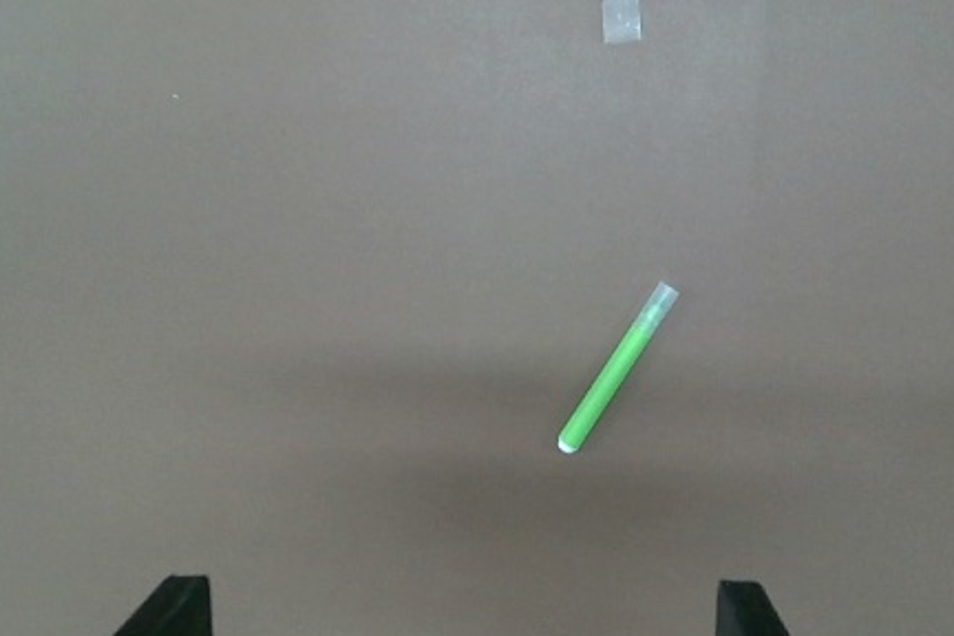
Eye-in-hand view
(1) Tell me whether the green pen is left or right of the end effector.
A: right
B: left
Solution: A: right
(2) Please estimate how far the green pen lies ahead of the gripper tips along its pointing axis.
A: 0.614 m
B: 0.400 m
Solution: B: 0.400 m
